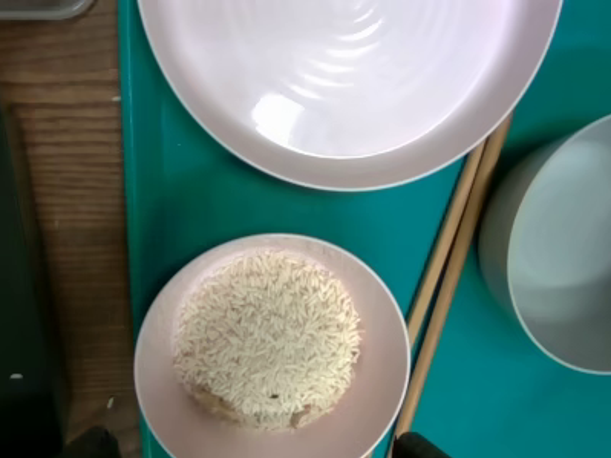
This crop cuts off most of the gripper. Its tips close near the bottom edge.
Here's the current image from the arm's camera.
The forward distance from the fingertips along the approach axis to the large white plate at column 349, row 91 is 178mm.
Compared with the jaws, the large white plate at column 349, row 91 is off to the right.
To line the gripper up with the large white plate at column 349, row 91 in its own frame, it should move 44mm right and 48mm up.
